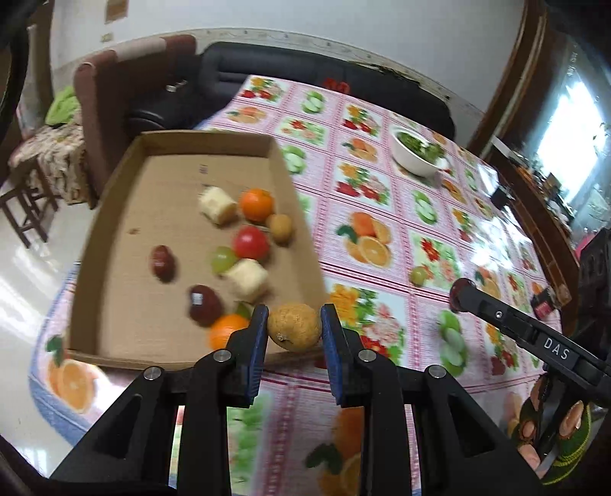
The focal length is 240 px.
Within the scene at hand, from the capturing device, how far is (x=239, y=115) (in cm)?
41.6

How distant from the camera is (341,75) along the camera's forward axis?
1.143m

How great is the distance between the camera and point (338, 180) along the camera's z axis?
352mm

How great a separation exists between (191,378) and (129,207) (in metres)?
0.244

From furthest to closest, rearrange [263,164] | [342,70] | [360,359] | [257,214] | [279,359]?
[342,70]
[263,164]
[257,214]
[279,359]
[360,359]

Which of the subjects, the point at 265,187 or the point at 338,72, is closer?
the point at 265,187

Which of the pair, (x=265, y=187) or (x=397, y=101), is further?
(x=397, y=101)

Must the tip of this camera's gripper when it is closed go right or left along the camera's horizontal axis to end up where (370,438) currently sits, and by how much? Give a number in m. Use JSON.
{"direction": "right", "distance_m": 0.020}

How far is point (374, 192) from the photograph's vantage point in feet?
1.166

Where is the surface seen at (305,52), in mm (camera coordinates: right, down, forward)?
(75, -1336, 1166)

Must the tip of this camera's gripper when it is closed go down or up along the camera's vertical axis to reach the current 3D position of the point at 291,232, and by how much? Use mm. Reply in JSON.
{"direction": "up", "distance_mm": 53}

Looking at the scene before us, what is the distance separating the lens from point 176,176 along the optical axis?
0.271 m

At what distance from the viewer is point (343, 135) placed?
45.7 cm

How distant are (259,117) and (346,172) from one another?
0.221m

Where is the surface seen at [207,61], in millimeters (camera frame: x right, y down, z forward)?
(-567, -1238, 1094)

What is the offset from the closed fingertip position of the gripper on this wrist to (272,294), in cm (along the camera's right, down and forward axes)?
(-1.9, 0.5, 7.9)

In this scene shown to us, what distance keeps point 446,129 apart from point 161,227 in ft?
5.994

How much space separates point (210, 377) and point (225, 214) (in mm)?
187

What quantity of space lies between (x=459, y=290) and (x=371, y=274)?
4.28 inches

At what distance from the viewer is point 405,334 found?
8.50 inches

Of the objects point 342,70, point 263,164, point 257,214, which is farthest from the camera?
point 342,70

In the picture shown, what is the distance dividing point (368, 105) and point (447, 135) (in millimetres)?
1302

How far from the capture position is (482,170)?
562mm

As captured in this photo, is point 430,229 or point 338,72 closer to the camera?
point 430,229

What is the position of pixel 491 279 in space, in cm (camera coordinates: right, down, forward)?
(34.6, 5.0, 30.3)

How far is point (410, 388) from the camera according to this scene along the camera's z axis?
6.3 centimetres

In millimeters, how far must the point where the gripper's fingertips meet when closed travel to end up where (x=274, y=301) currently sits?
78
